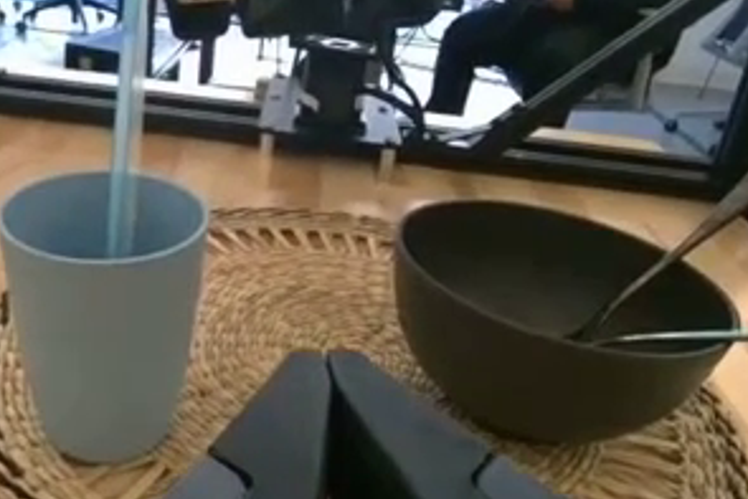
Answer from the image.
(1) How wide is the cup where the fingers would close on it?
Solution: Best guess: 6.7 cm.
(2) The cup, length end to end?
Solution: Around 11.9 cm long.
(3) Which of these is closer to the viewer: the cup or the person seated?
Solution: It looks like the cup is nearer.
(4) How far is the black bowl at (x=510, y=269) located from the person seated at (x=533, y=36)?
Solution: My estimate is 224.5 cm.
